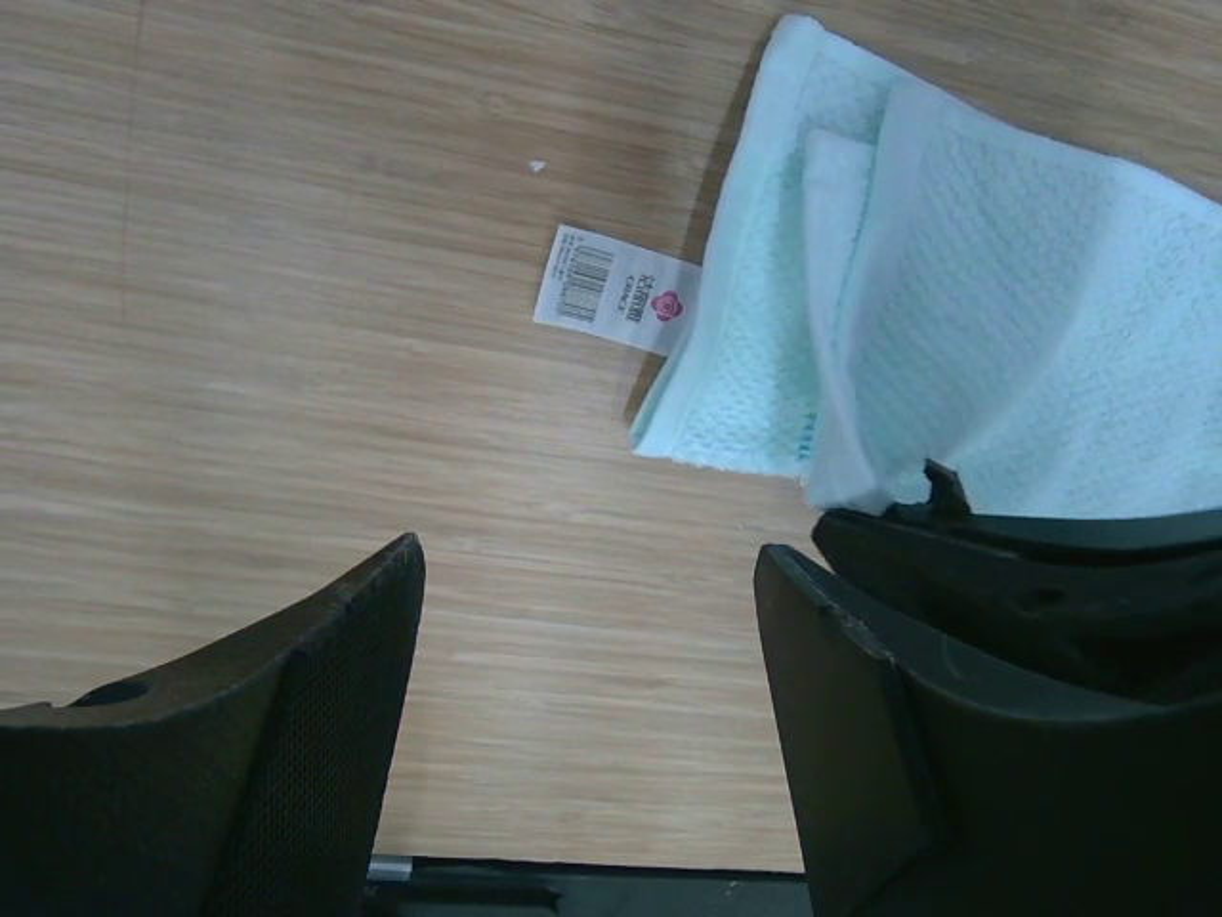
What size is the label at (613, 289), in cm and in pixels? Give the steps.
Real span ≈ 4.8 cm
Opposite edges: (544, 271), (693, 311)
Span in the image = √((693 − 544)² + (311 − 271)²) = 154 px
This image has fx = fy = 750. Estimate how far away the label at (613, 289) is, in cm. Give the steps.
Depth = focal length × real span ÷ span in the image = 750 × 4.8 ÷ 154 = 23.4 cm
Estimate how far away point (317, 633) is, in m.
0.094
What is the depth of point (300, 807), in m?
0.086
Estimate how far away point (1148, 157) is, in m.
0.226
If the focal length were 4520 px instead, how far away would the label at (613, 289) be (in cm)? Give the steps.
Depth = focal length × real span ÷ span in the image = 4520 × 4.8 ÷ 154 = 140.9 cm
